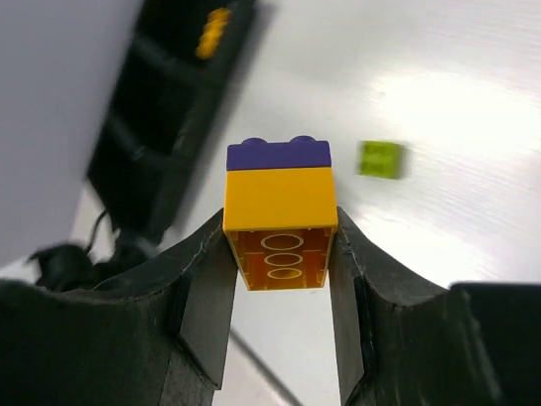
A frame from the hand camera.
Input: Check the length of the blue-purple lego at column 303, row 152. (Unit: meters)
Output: About 0.031m
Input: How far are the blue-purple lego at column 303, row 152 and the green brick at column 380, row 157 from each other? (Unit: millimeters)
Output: About 232mm
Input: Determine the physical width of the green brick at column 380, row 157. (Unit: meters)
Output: About 0.038m
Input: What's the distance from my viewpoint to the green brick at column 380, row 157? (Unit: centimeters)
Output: About 34.2cm
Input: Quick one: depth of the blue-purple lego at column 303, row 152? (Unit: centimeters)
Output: About 12.1cm
